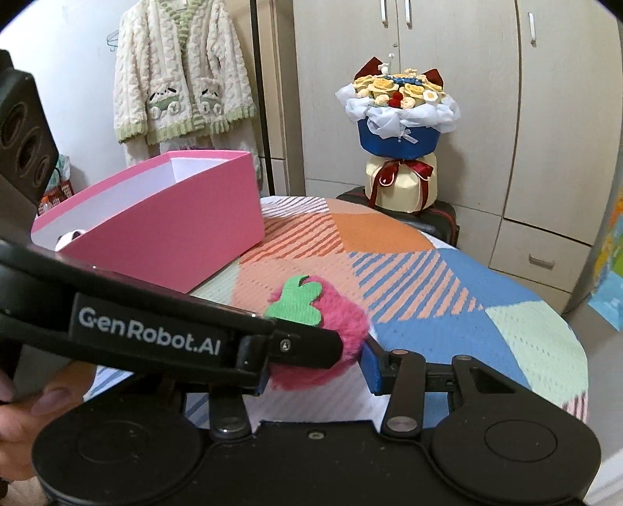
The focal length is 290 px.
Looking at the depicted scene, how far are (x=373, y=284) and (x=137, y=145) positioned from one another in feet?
3.33

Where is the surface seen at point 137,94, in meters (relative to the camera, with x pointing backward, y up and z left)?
(-0.702, 0.615, 0.606)

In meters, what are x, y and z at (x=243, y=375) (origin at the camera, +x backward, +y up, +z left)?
(-0.081, -0.030, 0.022)

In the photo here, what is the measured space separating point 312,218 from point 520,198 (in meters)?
0.68

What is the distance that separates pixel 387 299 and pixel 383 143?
0.46 m

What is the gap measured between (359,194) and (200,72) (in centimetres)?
77.5

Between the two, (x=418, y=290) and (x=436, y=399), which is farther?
(x=418, y=290)

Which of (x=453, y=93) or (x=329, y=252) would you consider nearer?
(x=329, y=252)

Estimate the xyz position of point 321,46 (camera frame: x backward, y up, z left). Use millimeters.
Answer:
(-724, 739, -18)

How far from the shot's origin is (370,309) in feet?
0.83

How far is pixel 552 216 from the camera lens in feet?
2.12

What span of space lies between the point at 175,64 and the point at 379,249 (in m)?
1.01

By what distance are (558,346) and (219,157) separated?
44.0 centimetres

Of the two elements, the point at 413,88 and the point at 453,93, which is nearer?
the point at 413,88

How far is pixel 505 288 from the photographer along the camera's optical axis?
0.922ft

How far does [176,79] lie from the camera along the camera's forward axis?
77.0 centimetres

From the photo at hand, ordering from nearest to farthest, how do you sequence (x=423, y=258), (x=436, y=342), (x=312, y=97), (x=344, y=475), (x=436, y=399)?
(x=344, y=475), (x=436, y=399), (x=436, y=342), (x=423, y=258), (x=312, y=97)

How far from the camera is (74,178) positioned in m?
1.06

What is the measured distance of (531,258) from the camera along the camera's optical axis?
2.473ft

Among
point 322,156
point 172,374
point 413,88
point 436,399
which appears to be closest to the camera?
point 172,374

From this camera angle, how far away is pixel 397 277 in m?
0.30

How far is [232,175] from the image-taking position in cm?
28.4

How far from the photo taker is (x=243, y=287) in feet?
0.96
